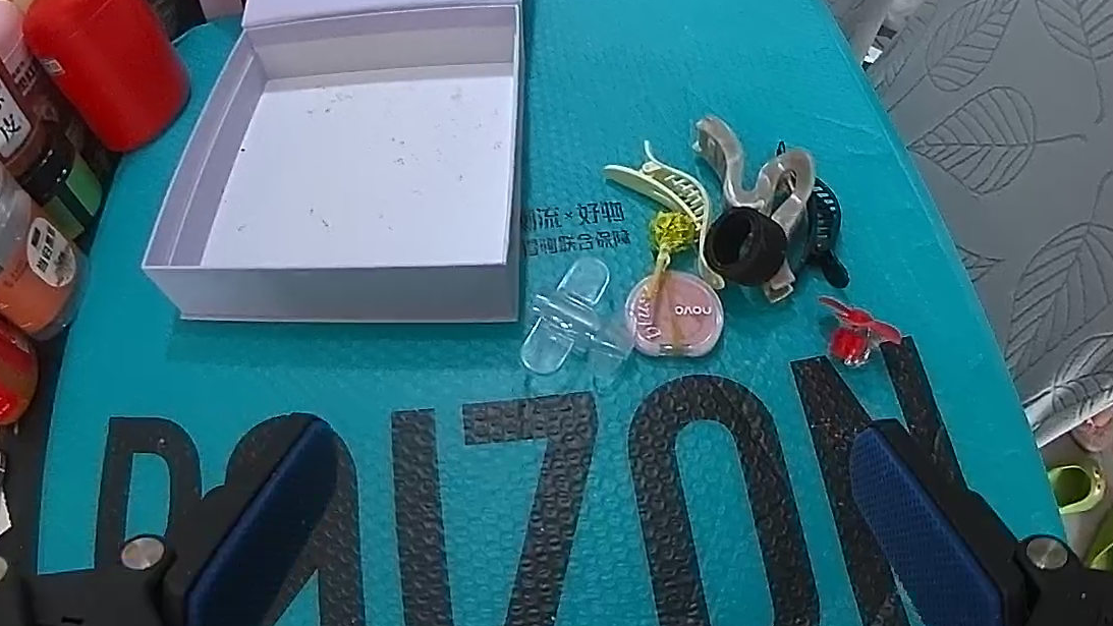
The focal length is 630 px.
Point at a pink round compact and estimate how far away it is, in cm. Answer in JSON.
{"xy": [678, 319], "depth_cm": 33.9}
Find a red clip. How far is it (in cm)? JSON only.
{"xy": [853, 341], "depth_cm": 32.8}
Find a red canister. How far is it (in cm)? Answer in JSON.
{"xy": [95, 34], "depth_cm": 33.5}
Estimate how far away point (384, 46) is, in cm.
44.3
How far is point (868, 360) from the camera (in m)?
0.334
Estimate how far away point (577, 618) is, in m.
0.259
